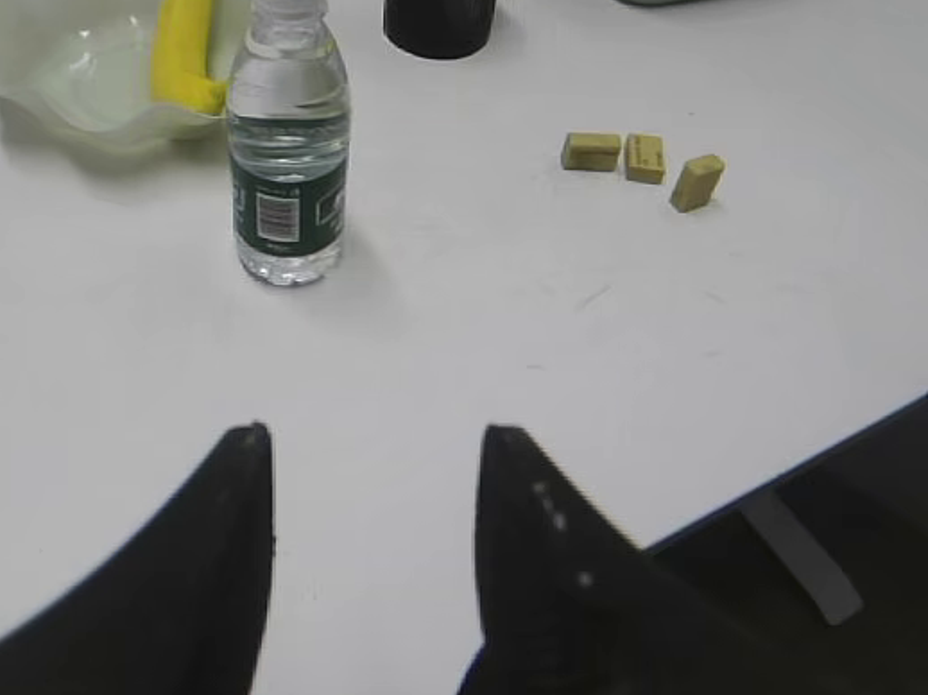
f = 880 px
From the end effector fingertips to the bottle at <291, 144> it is 0.291 meters.
